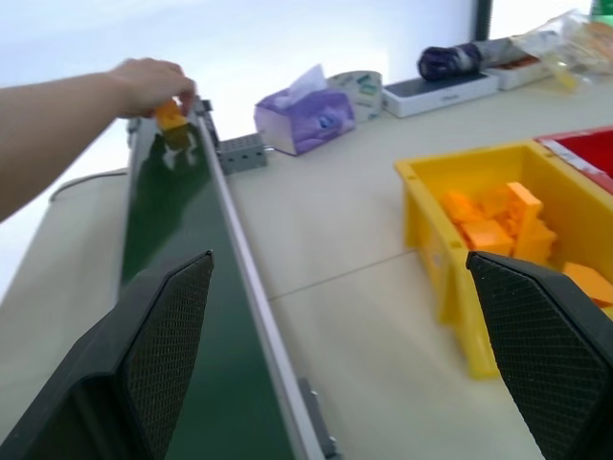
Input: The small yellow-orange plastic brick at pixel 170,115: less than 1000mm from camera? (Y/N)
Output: Y
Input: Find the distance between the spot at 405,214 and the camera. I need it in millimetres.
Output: Around 316mm.
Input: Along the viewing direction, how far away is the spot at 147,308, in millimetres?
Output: 68mm or so.
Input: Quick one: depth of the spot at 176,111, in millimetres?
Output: Depth: 500mm.
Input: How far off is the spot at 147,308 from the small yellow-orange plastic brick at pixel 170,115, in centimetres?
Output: I'd say 48.3cm.
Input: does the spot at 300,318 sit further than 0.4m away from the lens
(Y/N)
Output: N
